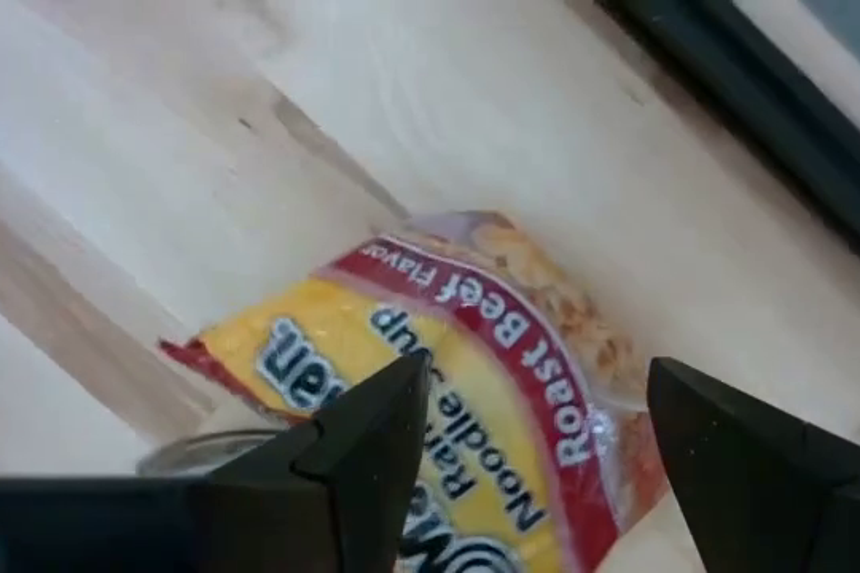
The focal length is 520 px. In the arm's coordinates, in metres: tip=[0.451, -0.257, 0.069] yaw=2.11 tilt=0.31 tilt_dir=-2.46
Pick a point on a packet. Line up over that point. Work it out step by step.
Packet: pixel (540, 479)
Spot straight below the gripper: (539, 362)
Error right in the image ≈ 0.000 m
Error up in the image ≈ -0.027 m
Image right, in the arm's axes = (cos(yaw), sin(yaw)) = (cos(2.11), sin(2.11)) = (-0.513, 0.858)
Image up, in the arm's axes = (-sin(yaw), cos(yaw)) = (-0.858, -0.513)
Move = error right × image right + error up × image up = 0.000 × (-0.513, 0.858) + (-0.027) × (-0.858, -0.513) = (0.023, 0.014) m
Goal = tip + move = (0.451, -0.257) + (0.023, 0.014) = (0.474, -0.243) m
Distance to move = √(0.023² + 0.014²) = 0.027 m
Lined up already (within 0.02 m)? 0.027 ≥ 0.02, so no
